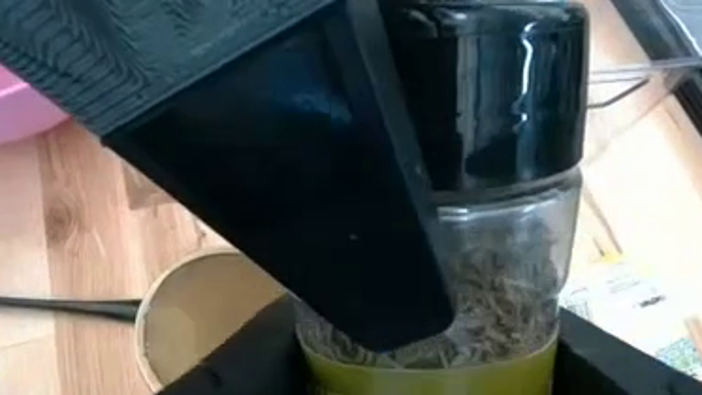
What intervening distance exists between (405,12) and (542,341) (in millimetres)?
43

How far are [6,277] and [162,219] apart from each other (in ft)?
0.27

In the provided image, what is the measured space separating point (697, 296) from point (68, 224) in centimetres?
34.9

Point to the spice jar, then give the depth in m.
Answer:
[446, 230], 0.067 m

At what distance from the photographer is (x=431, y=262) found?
6.3 cm

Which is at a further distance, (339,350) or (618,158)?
(618,158)

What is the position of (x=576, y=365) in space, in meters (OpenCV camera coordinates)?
(0.029, 0.022, 0.077)

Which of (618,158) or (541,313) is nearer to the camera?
(541,313)

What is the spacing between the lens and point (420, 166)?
6.4cm

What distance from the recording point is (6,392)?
0.28m

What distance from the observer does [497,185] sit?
0.218ft

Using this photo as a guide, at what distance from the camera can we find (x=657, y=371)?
2.84 inches

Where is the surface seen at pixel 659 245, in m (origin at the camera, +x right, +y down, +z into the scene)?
(0.181, 0.028, 0.353)

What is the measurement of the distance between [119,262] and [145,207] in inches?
1.33

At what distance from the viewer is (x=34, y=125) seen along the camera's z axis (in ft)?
1.04

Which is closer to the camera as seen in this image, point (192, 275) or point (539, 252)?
point (539, 252)

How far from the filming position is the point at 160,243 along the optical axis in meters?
0.33

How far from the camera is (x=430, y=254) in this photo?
63 millimetres
